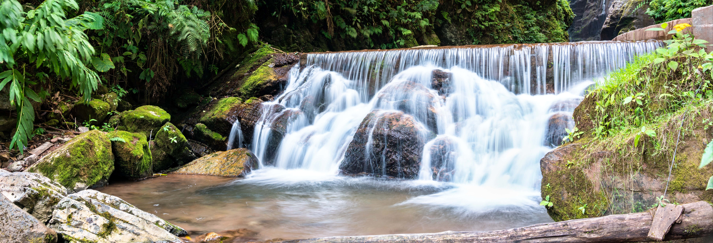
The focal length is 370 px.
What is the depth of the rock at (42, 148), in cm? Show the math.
Endpoints: (33, 154), (51, 143)
True size ≈ 28.7 cm
Apparent size = √((51 - 33)² + (154 - 143)²) = 21 px
Distance = focal length × true size / apparent size = 370 × 28.7 / 21 = 505.7 cm
